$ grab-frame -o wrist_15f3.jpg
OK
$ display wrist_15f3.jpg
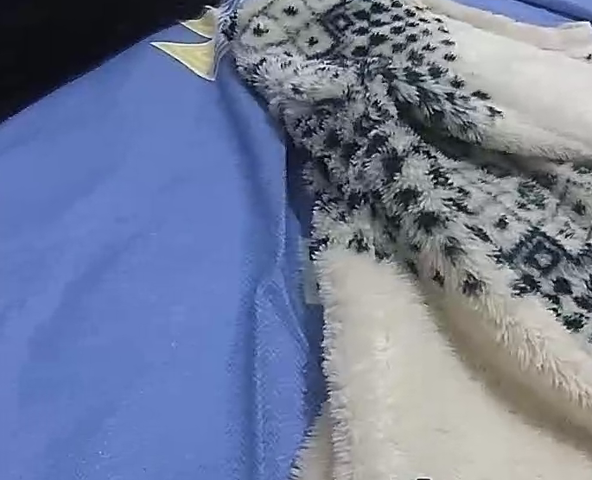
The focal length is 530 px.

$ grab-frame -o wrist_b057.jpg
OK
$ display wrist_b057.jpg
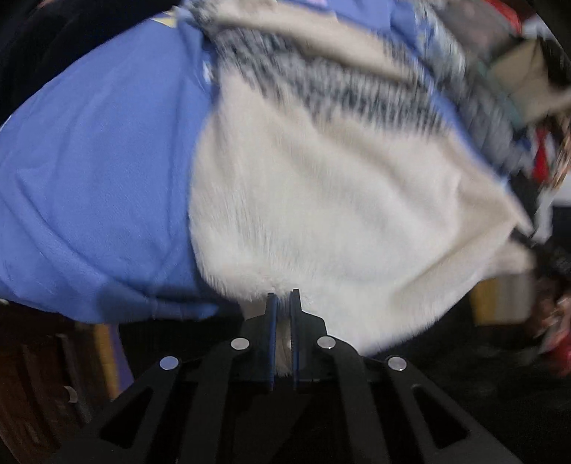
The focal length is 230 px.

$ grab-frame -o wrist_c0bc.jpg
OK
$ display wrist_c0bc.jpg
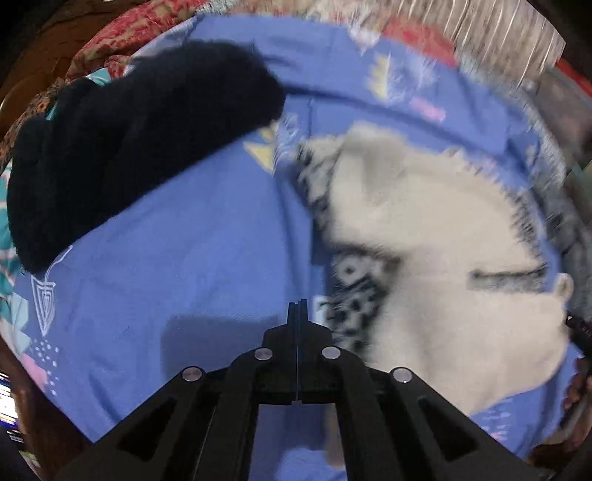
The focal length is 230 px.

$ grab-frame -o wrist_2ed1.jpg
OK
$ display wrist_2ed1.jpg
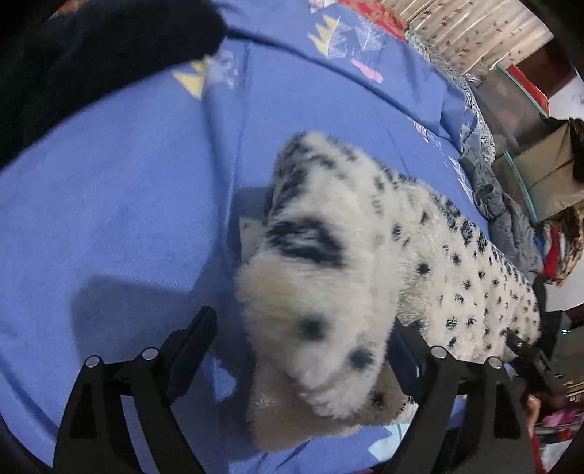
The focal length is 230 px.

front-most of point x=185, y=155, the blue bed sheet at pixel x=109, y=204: the blue bed sheet at pixel x=109, y=204
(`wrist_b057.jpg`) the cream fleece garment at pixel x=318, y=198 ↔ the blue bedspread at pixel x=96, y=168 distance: 17.4cm
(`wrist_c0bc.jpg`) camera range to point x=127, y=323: 16.7cm
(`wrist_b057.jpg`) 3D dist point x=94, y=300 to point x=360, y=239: 20.4cm
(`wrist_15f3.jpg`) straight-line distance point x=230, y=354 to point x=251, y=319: 1.7cm
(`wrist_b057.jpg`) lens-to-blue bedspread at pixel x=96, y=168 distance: 12.6cm
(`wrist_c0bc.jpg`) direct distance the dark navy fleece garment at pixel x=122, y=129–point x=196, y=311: 23.6cm
